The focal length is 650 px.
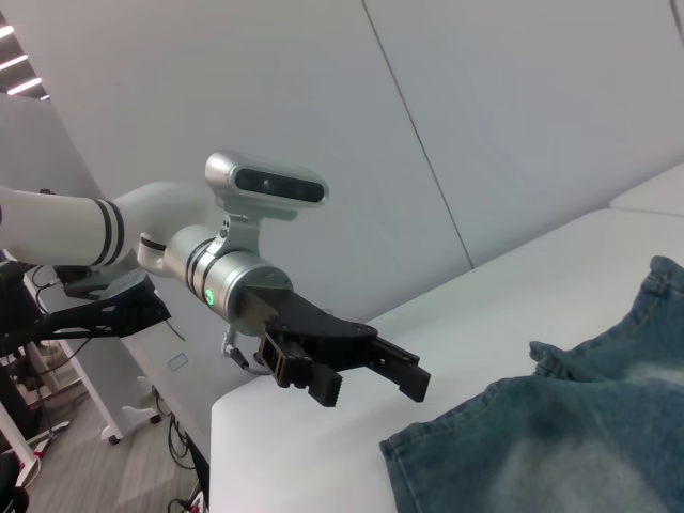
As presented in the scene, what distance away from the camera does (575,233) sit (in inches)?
32.89

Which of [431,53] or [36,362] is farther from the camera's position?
[36,362]

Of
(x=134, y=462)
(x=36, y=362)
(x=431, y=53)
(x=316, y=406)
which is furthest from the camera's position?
(x=36, y=362)

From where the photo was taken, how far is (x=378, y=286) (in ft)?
2.886

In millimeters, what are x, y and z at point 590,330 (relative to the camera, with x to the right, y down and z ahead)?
(214, 65, 578)

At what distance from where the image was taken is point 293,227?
84.4 centimetres

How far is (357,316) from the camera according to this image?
0.881 m

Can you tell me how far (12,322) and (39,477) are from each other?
5.476 ft

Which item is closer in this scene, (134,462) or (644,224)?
(644,224)

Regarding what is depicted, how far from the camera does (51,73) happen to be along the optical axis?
75.9 centimetres

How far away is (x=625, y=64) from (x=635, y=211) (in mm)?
218

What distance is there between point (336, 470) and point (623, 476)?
0.783 ft

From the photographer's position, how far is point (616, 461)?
39.4cm

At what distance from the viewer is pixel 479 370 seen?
59.7 cm

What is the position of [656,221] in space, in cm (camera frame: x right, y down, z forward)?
(35.3, -4.1, 75.0)

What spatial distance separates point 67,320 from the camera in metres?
1.619

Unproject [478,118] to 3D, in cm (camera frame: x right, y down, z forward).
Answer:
(17.2, -18.6, 86.5)

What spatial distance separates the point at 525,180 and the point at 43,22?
0.631 meters

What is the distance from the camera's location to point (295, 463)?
0.585 m

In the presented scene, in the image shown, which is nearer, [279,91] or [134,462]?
[279,91]

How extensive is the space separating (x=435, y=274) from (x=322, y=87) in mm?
292

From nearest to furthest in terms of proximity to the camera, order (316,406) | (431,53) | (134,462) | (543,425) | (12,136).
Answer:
(543,425) < (316,406) < (431,53) < (12,136) < (134,462)

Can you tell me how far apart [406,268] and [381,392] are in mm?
270
